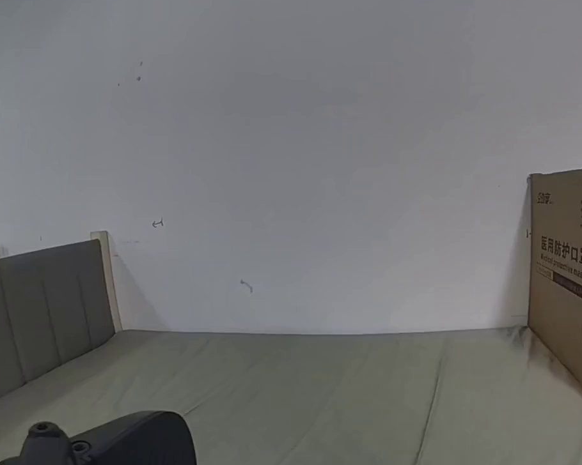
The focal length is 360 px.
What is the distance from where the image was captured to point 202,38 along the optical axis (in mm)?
1191

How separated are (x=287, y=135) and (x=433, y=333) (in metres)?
0.775

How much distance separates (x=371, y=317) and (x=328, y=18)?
991mm

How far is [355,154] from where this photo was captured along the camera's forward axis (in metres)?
1.088

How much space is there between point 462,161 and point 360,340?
0.633 meters

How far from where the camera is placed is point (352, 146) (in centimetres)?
108.7

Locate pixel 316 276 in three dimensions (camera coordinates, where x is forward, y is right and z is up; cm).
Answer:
(115.4, 7.8, -13.9)

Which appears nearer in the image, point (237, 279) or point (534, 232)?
point (534, 232)

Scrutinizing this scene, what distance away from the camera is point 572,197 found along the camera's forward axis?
666mm

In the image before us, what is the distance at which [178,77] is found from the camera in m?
1.226

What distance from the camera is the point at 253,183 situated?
1182 mm

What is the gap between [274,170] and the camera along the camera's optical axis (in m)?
1.160

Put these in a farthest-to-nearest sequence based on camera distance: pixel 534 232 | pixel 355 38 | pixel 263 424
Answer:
pixel 355 38
pixel 534 232
pixel 263 424

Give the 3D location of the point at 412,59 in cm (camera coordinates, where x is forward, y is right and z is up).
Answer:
(101.0, 35.0, 54.9)

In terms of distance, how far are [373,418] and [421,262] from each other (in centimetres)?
56.5

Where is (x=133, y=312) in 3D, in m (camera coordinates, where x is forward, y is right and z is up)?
(1.363, -0.635, -0.299)

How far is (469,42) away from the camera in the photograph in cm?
95.3

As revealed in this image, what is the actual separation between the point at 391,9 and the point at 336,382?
1.119 m

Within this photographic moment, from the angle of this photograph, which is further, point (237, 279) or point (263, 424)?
point (237, 279)

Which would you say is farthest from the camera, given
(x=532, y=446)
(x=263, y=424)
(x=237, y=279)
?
(x=237, y=279)

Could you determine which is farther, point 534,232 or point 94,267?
point 94,267

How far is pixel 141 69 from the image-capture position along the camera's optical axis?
126.7 cm

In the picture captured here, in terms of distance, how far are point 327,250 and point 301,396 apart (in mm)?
494
